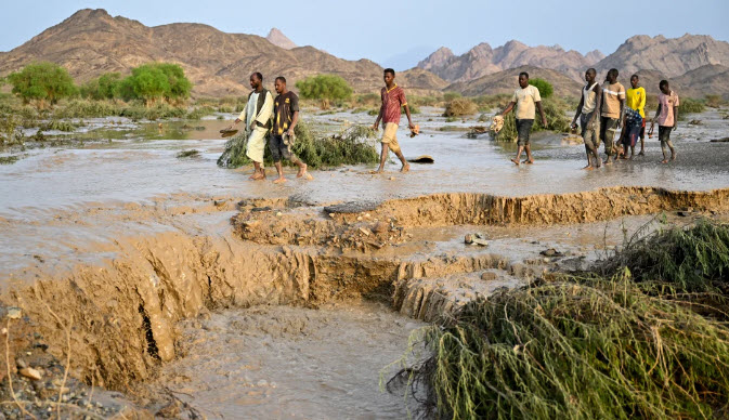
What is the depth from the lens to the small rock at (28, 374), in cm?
361.3
